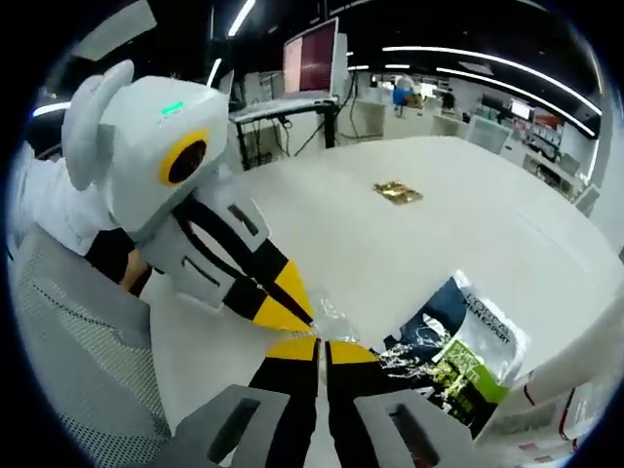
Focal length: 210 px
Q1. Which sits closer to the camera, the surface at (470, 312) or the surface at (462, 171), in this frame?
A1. surface at (470, 312)

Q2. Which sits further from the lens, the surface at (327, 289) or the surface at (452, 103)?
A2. surface at (452, 103)

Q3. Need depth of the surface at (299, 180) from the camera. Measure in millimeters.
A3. 356

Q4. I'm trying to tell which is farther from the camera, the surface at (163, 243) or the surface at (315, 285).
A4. surface at (315, 285)

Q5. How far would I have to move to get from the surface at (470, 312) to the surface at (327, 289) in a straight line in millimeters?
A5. 136

